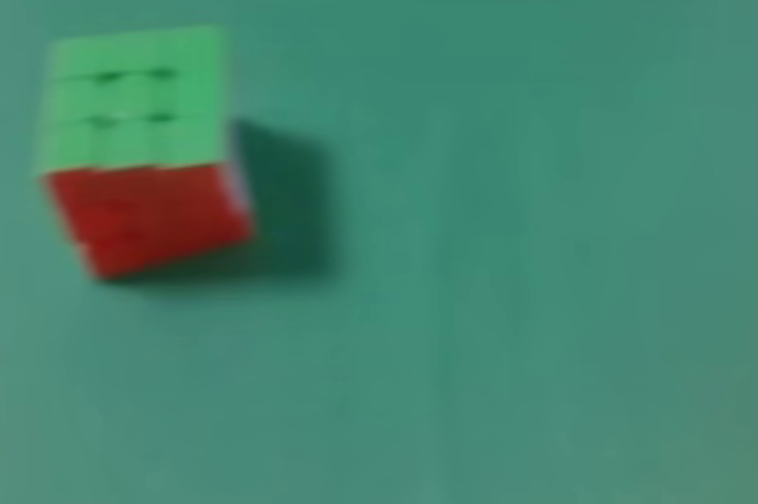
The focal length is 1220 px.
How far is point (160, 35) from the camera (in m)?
0.411
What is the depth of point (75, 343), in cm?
40.4
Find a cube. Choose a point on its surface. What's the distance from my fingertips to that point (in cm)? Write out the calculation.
Where the fingertips would meet: at (302, 382), depth: about 12.0 cm
Cube: at (140, 170), depth: about 37.9 cm
Forward = object depth - fingertip depth = 37.9 - 12.0 = 25.9 cm
Right of the fingertips: about -4.5 cm
Down from the fingertips: about -0.1 cm
Total distance = sqrt(forward^2 + right^2 + down^2) = sqrt(25.9^2 + (-4.5)^2 + (-0.1)^2) = 26.3 cm
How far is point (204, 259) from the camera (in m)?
0.421
